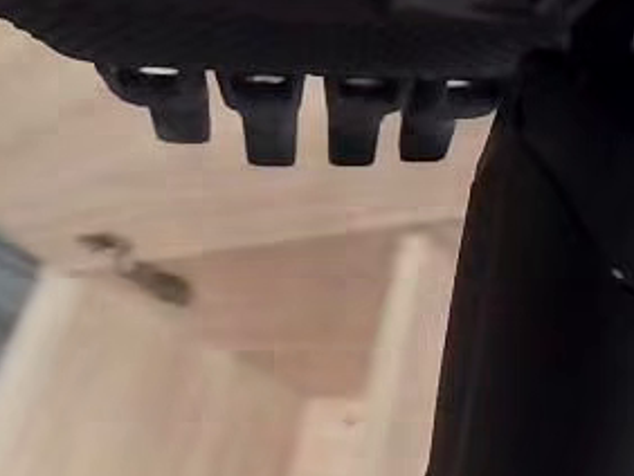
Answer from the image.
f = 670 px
[request] Looking at this photo, what's the depth of the surface at column 367, row 138?
Options: 6 inches | 12 inches
[reply] 6 inches
[request] Is the surface at column 549, row 268 further away from the camera than the surface at column 387, row 21?
Options: No | Yes
[reply] No
[request] Please verify whether the lens is less than 2.9 inches from the surface at column 394, row 93.
Options: No | Yes
[reply] No
[request] Can you tell if the surface at column 158, row 106 is closer to the camera than the surface at column 52, row 310?
Options: No | Yes
[reply] Yes
